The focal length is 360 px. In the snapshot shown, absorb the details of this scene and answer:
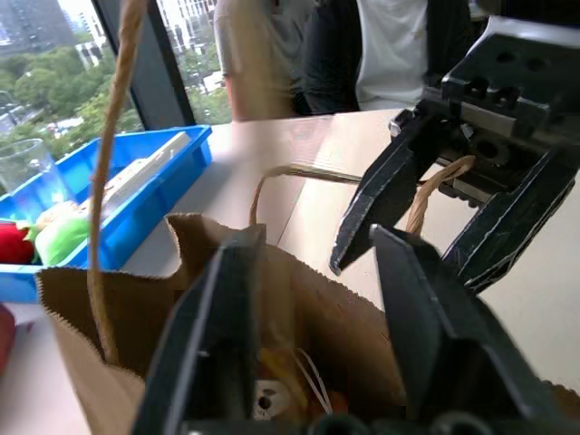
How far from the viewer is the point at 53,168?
16.58 inches

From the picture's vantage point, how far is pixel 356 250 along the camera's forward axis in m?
0.13

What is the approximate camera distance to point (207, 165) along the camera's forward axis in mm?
561

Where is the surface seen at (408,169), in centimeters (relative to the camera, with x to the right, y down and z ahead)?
(4.4, -2.0, 13.2)

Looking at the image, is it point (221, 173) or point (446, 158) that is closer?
point (446, 158)

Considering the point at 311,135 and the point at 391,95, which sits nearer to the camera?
the point at 311,135

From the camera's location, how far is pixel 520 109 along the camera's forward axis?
11.1cm

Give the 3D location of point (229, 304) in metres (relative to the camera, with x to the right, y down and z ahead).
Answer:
(-0.012, 0.016, 0.069)

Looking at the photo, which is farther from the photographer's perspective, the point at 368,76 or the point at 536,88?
the point at 368,76

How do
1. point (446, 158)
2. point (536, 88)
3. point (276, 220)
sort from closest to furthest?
1. point (536, 88)
2. point (446, 158)
3. point (276, 220)

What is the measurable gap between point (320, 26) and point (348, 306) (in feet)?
2.82

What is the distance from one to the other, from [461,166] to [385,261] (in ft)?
0.22

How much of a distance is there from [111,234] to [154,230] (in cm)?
7.1

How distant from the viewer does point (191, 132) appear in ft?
1.82

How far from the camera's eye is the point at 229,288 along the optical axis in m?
0.07

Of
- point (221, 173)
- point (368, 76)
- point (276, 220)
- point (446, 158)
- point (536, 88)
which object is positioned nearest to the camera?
point (536, 88)

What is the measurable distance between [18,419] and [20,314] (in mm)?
118

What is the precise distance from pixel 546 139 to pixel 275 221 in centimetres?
30.4

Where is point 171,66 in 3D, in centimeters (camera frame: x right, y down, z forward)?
(-34.8, -45.8, 104.2)

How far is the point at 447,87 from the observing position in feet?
0.42

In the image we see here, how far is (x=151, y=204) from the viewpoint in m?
0.42

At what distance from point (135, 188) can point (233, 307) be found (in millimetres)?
391

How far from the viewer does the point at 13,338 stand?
311mm
